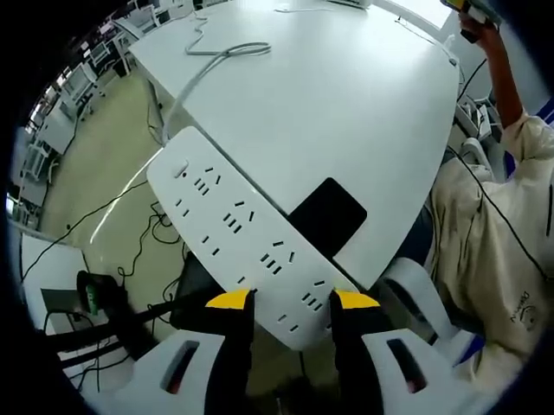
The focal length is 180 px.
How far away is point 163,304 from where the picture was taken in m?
0.462

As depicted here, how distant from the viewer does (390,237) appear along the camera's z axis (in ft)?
0.491

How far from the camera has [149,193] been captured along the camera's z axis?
2.904 ft

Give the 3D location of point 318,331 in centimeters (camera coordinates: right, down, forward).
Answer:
(2.2, 9.5, 11.5)

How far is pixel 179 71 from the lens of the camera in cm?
19.9

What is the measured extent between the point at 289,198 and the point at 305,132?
0.072 metres

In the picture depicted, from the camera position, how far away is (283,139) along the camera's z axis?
16.7cm

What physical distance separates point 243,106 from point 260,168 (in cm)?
8.4

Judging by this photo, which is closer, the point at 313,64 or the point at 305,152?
the point at 305,152

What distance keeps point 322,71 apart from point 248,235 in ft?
0.796

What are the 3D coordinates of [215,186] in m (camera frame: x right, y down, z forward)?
(-0.059, -0.017, 0.137)

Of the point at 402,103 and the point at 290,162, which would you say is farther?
the point at 402,103

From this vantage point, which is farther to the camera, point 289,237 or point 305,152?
point 305,152

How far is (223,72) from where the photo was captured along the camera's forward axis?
195 mm

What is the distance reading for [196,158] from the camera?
143mm

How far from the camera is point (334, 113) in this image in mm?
181

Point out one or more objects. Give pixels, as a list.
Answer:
- white cable (228,52)
- beige sleeve (498,233)

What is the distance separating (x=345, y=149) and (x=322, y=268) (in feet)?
0.381
